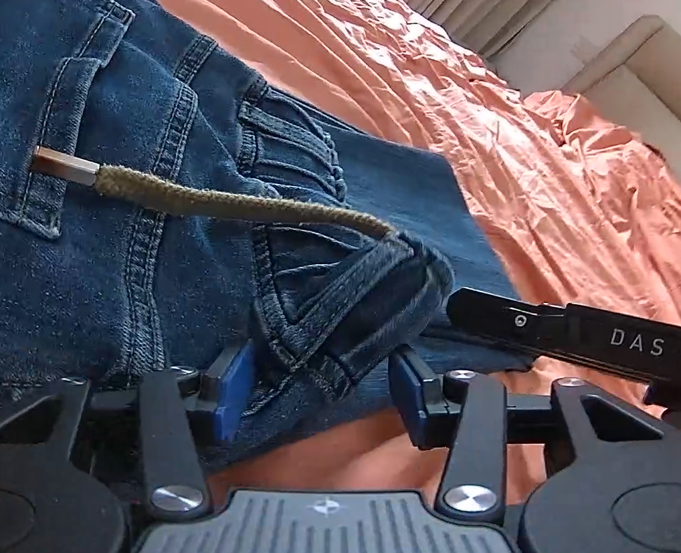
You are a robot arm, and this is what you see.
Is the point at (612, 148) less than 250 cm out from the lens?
yes
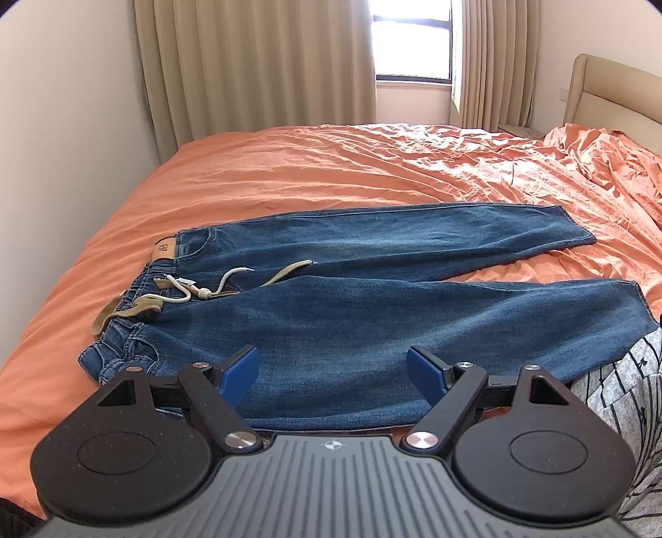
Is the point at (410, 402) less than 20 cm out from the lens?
no
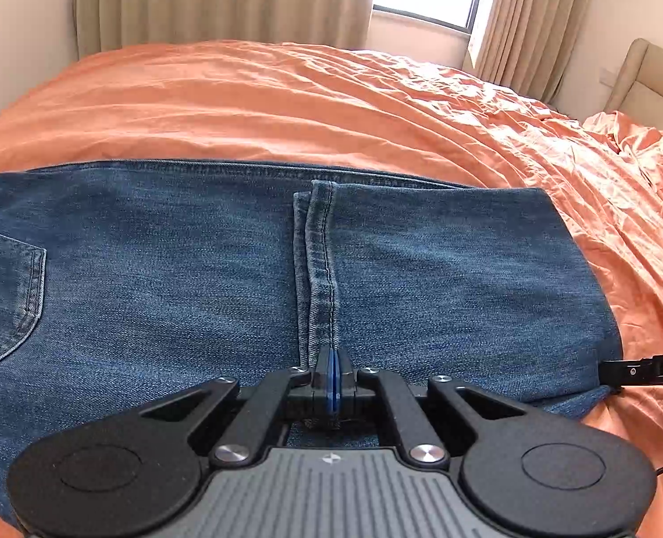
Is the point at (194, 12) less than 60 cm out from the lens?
no
